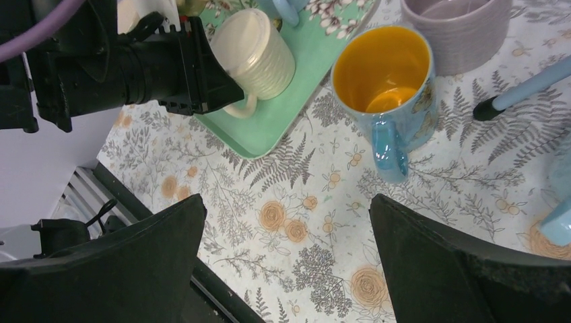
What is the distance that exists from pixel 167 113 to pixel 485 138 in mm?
507

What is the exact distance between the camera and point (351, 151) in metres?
0.358

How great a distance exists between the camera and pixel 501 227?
0.881 ft

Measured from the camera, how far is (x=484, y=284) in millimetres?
62

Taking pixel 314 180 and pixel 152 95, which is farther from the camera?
pixel 314 180

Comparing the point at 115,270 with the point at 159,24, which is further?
the point at 159,24

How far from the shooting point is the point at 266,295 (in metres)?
0.364

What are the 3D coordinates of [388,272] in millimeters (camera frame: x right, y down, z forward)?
(43, 46, 123)

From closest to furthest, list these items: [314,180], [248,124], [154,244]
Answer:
[154,244] → [314,180] → [248,124]

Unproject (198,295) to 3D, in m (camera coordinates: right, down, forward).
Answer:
(-0.128, 0.186, 0.412)

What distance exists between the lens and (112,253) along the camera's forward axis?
0.247 feet

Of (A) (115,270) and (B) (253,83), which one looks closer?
(A) (115,270)

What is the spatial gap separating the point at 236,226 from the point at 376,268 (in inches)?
7.74

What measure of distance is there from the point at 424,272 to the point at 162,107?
0.574 meters

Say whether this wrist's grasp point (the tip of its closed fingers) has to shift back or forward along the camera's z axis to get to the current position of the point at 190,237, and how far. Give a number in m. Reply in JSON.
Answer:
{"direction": "back", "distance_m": 0.020}

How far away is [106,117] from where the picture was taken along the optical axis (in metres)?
0.677

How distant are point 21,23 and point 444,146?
37.0 cm

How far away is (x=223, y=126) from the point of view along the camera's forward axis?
46.7 centimetres

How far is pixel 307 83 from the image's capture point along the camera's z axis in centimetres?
41.0

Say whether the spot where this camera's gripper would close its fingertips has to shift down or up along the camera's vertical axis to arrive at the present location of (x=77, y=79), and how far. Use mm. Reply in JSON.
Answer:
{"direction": "up", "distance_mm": 86}

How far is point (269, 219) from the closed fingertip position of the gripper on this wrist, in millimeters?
246

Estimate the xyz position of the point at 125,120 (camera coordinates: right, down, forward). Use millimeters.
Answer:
(-347, -95, 616)

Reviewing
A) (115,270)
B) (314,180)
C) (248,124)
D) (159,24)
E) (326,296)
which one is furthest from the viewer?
(248,124)

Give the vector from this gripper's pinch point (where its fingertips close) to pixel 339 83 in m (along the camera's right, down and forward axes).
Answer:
(0.049, -0.094, 0.122)

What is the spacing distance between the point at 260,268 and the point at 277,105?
22.6cm

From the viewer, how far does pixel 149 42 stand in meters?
0.283

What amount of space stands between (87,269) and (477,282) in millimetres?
87
